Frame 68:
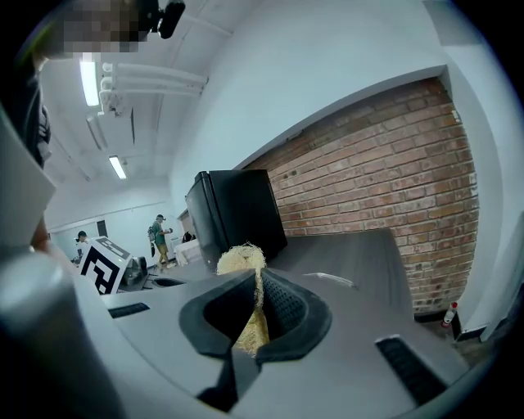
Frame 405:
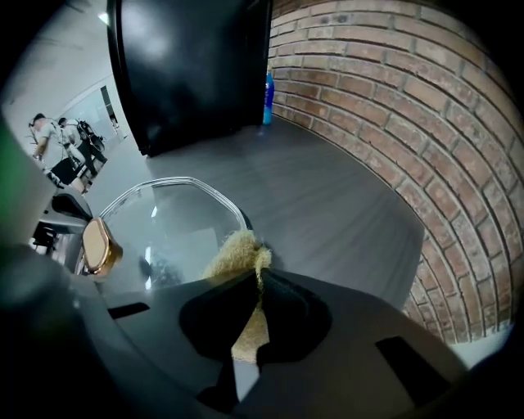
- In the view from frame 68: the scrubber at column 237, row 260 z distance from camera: 118 millimeters
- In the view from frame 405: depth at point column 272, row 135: 365 millimeters
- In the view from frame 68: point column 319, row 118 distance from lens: 552 millimeters
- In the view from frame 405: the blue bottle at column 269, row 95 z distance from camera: 353 millimeters
